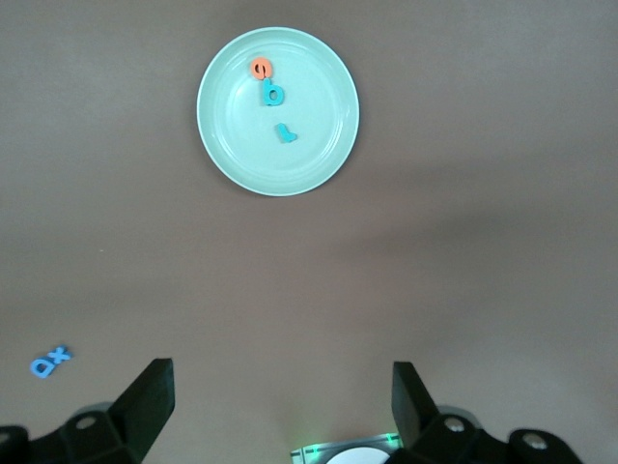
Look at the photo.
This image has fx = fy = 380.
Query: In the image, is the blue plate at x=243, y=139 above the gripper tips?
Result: Yes.
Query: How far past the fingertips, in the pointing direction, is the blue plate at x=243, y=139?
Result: ~33.8 centimetres.
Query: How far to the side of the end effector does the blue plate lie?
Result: 7.3 centimetres left.
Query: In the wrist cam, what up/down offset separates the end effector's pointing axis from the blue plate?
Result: 14.3 centimetres up.
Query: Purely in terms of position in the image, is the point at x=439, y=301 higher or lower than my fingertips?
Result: Higher.
